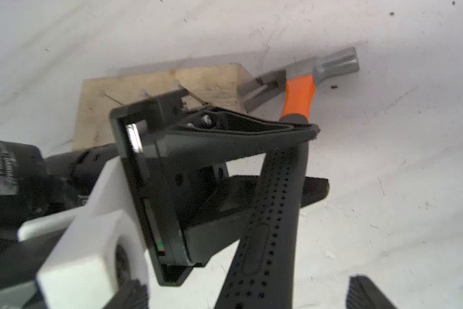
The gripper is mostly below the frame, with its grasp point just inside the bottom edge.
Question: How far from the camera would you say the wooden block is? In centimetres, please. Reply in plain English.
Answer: Relative to the camera, the wooden block sits at a depth of 29.8 cm.

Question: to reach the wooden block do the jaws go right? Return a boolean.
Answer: false

